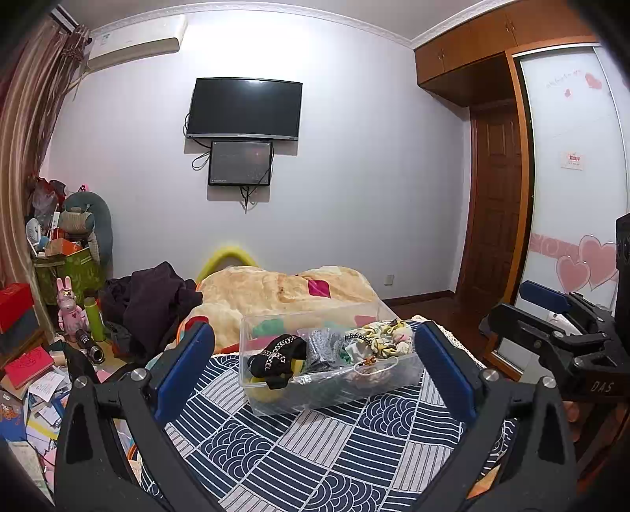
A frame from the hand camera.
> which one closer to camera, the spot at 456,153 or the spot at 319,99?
the spot at 319,99
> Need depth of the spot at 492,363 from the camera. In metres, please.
about 1.11 meters
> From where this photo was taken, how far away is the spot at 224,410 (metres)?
about 0.27 meters
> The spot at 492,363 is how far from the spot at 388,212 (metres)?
about 1.38 meters
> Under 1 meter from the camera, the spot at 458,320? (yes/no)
no
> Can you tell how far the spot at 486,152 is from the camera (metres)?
about 1.74 meters
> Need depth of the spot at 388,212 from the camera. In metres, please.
about 1.85 meters
